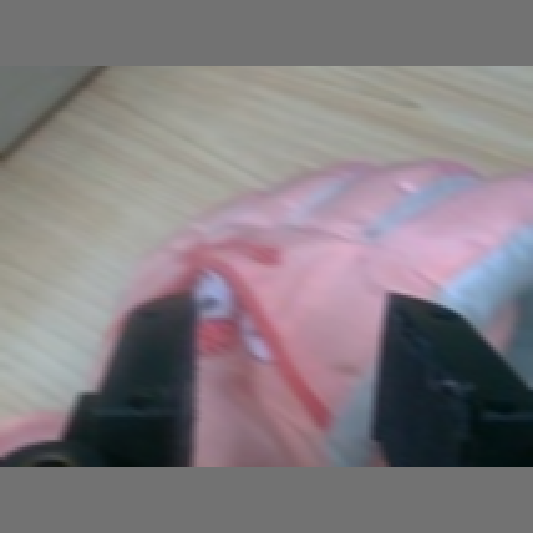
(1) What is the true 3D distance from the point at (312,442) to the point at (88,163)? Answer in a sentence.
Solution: As the crow flies, the point at (312,442) to the point at (88,163) is 222 mm.
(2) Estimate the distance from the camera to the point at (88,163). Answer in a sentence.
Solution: Seen from the camera, the point at (88,163) lies at a depth of 308 mm.
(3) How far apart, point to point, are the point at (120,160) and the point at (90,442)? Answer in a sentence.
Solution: The point at (120,160) and the point at (90,442) are 249 mm apart.
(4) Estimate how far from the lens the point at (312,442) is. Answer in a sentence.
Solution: The distance from the camera to the point at (312,442) comes out to 116 mm.
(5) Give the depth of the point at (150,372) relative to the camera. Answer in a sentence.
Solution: The distance between the lens and the point at (150,372) is 78 mm.
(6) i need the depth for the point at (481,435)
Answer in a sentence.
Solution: The z-distance from the camera to the point at (481,435) is 70 mm.
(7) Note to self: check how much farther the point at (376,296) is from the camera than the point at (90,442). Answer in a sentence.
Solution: The extra depth of the point at (376,296) over the point at (90,442) is 80 mm.
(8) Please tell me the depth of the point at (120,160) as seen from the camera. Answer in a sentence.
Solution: Measured from the camera, the point at (120,160) is 309 mm away.
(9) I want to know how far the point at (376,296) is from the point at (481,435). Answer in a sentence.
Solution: From the point at (376,296) to the point at (481,435) it is 83 mm.
